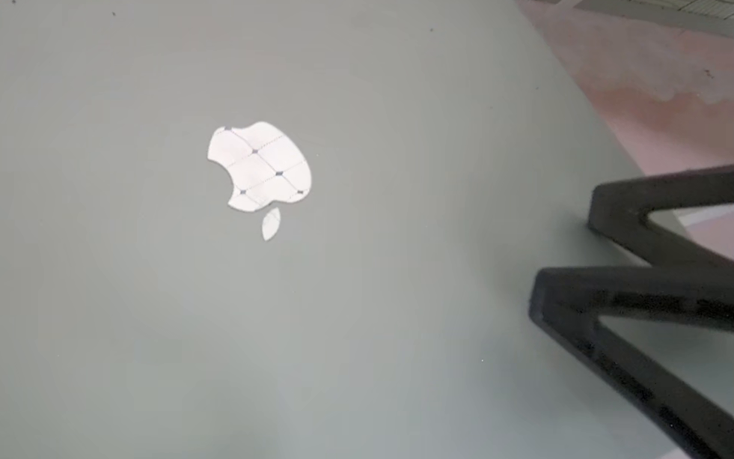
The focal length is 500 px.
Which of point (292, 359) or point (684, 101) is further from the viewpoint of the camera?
point (684, 101)

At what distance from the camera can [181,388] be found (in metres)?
0.110

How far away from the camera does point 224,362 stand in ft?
0.386

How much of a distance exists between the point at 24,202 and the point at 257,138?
2.80 inches

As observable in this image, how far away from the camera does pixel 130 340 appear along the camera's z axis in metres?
0.109

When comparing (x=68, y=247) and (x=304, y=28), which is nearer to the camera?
(x=68, y=247)

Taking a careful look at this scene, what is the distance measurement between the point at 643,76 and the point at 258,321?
521 mm

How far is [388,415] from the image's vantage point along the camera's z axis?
0.431ft

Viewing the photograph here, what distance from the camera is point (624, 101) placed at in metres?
0.522

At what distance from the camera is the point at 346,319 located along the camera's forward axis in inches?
5.49

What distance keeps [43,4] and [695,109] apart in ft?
1.893

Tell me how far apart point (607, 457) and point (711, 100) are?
0.521 m

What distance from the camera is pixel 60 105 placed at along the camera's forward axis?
12.9 centimetres

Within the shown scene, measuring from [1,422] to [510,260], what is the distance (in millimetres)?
148

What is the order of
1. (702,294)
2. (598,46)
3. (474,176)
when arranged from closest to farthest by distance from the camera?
(702,294)
(474,176)
(598,46)

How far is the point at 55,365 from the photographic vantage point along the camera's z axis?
98 mm

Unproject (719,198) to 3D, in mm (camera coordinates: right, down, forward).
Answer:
(96, -8, 180)

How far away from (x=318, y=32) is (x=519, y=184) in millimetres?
87

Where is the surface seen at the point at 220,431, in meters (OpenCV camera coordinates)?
(-0.033, 0.043, 0.110)

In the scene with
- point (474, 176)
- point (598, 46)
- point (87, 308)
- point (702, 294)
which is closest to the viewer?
point (87, 308)

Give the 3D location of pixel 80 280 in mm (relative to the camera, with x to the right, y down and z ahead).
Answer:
(-69, 12, 110)

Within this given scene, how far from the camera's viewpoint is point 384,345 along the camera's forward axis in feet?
0.462

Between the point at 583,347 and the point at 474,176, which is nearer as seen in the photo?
the point at 583,347
